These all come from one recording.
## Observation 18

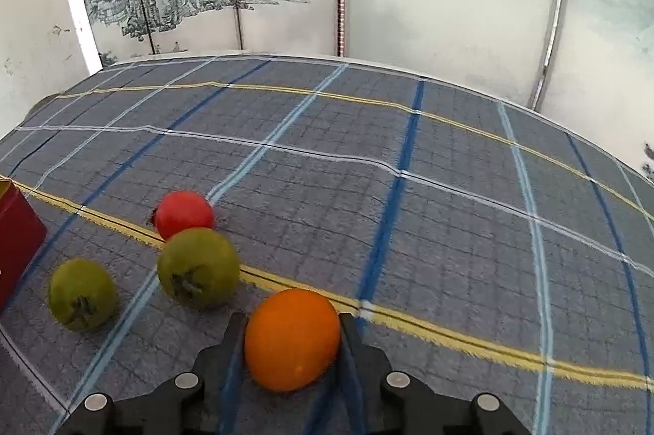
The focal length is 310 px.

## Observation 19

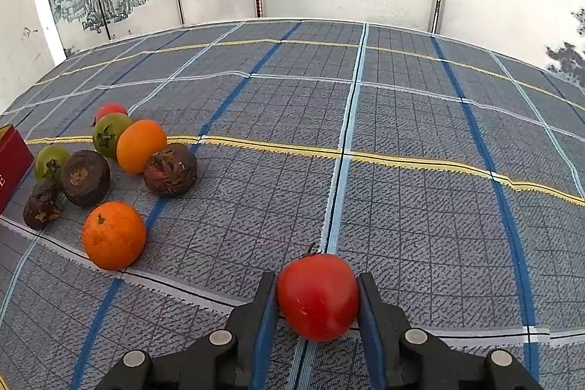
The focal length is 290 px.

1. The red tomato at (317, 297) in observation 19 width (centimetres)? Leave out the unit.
3.1
